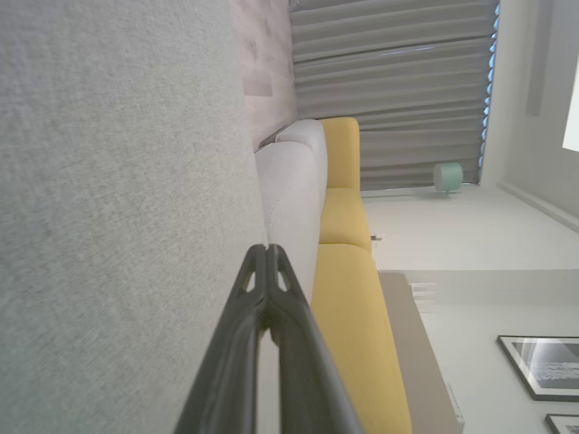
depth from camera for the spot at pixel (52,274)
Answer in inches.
approximately 4.6 in
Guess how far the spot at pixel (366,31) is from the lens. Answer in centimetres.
approximately 324.9 cm
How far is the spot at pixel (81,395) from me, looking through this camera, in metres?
approximately 0.124 m
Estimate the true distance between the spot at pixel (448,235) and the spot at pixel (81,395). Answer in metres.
approximately 2.708 m
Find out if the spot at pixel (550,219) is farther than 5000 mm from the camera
no
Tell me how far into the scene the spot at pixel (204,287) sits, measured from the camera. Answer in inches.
approximately 9.2 in
